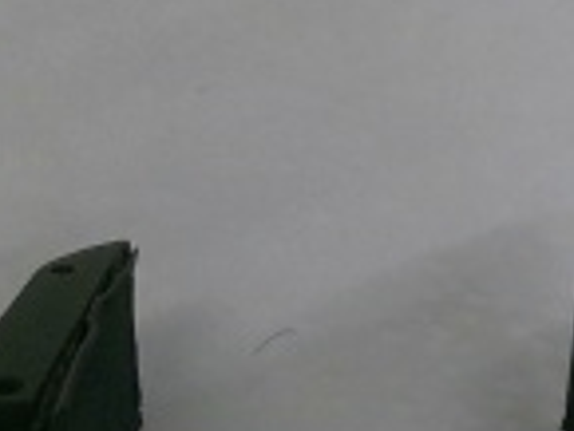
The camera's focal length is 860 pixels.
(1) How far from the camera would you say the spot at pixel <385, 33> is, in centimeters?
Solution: around 13.3 cm
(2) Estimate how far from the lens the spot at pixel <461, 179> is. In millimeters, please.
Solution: around 125 mm
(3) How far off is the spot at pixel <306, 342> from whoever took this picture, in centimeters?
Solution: around 11.7 cm
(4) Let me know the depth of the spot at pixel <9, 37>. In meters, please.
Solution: around 0.133 m
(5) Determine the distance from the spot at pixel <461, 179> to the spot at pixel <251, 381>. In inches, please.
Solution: around 1.6 in
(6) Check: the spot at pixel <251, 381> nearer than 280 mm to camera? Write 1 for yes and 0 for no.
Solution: 1
